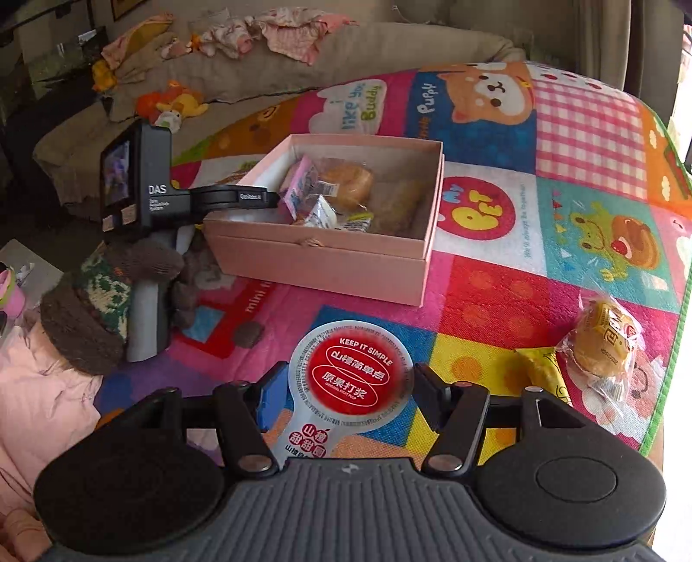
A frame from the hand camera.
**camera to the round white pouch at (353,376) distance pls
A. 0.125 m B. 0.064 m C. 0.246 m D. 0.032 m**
A

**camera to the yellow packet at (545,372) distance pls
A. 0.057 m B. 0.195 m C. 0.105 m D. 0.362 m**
B

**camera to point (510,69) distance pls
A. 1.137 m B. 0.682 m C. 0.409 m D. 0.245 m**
C

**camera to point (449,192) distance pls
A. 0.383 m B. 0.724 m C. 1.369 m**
A

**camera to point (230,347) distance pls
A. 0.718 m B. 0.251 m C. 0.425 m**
B

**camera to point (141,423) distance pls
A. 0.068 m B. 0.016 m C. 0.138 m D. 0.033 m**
A

